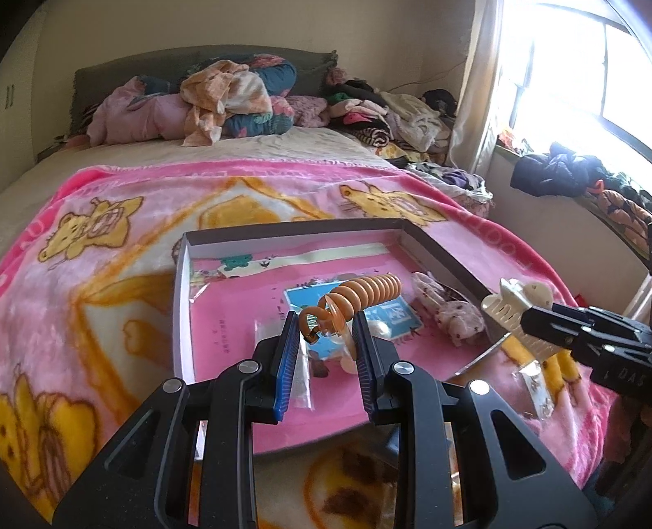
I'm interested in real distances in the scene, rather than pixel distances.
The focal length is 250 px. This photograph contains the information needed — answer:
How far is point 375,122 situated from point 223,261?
1495 millimetres

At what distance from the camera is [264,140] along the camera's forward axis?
36.07 inches

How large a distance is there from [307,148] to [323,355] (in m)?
0.847

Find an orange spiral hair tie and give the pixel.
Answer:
(358, 294)

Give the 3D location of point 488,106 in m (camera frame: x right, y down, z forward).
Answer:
(1.106, -1.064, 1.205)

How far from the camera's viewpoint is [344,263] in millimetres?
306

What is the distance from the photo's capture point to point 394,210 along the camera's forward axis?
18.62 inches

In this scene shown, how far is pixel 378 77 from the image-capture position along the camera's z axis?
5.926 feet

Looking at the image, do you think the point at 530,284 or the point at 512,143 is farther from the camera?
the point at 512,143

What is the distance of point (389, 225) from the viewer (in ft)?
1.167

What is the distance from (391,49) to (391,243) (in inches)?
93.37

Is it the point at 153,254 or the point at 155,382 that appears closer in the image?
the point at 155,382

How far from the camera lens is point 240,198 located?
410mm

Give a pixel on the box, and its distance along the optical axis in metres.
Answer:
(183, 310), 0.187 metres

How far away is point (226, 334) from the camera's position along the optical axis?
0.199 m

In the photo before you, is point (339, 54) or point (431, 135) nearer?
point (431, 135)

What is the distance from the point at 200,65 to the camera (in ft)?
3.240

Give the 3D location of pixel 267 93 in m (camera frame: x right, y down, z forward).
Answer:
(-0.274, -0.807, 0.979)

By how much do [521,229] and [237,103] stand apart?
1744 millimetres
